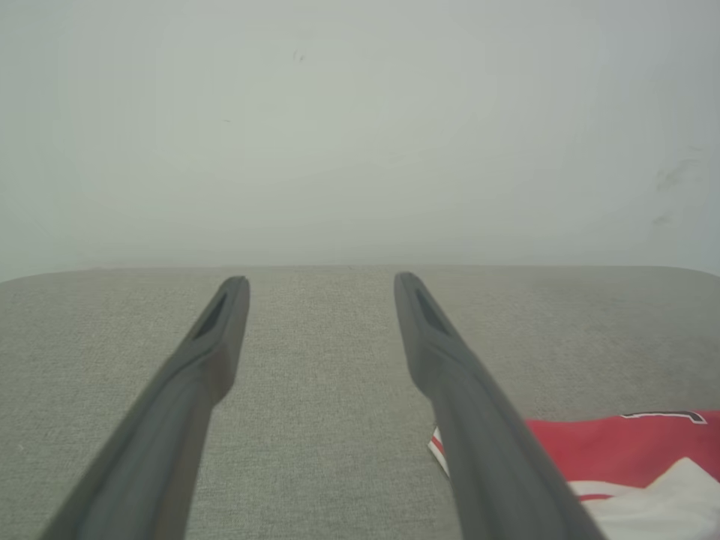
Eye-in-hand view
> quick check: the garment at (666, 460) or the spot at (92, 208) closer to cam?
The garment at (666, 460)
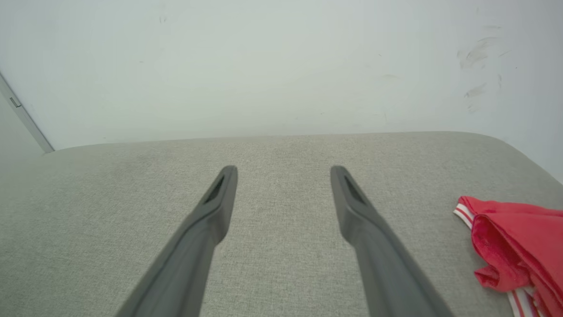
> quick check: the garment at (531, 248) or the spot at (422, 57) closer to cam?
The garment at (531, 248)
